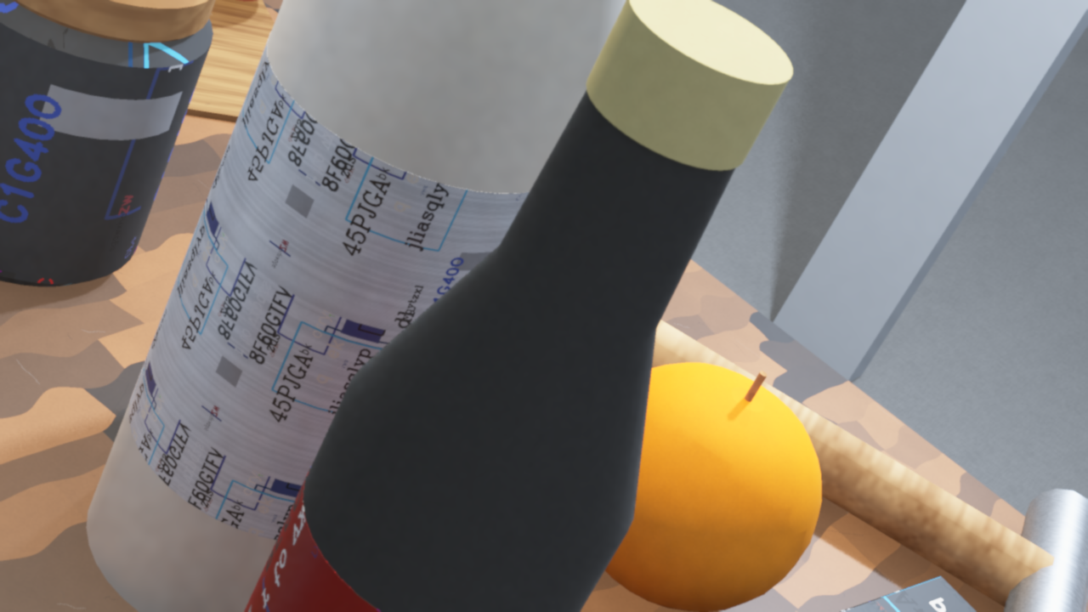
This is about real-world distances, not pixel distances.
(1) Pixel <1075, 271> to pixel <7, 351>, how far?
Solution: 237.3 cm.
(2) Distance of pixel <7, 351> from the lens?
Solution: 51.9 cm.
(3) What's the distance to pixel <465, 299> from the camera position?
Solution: 31.3 cm.
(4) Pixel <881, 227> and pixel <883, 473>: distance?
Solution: 140.7 cm.
